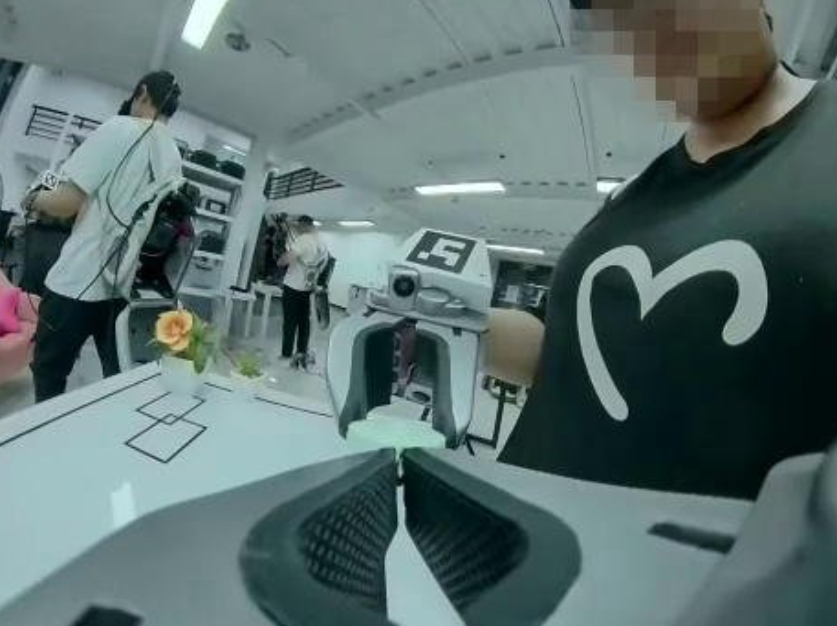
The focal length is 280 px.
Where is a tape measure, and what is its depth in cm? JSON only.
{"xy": [398, 431], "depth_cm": 13.8}
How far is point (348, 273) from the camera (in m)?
6.611
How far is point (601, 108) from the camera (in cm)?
167.2
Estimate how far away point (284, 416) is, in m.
0.445
